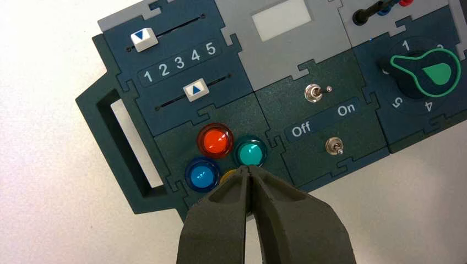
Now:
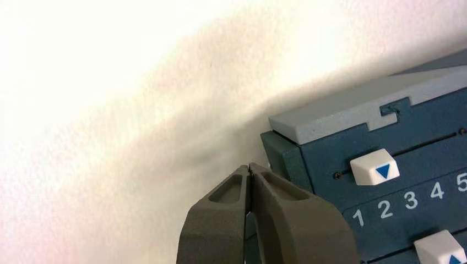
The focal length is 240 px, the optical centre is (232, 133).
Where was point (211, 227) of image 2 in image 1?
on the gripper
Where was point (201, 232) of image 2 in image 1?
on the gripper
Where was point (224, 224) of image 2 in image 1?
on the gripper
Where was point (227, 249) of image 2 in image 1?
on the gripper
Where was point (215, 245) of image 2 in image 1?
on the gripper
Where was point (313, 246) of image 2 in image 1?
on the gripper
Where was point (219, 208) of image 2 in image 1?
on the gripper
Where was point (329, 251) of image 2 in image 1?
on the gripper
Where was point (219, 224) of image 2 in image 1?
on the gripper
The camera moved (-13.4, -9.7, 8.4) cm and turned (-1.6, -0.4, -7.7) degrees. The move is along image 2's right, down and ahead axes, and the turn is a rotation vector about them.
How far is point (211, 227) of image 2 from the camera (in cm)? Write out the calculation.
Same point in image 1: it moves with the camera, so can't triangulate
Depth by eye ≈ 7.2 cm
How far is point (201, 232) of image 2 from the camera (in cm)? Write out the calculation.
Same point in image 1: it moves with the camera, so can't triangulate
Depth by eye ≈ 7.1 cm
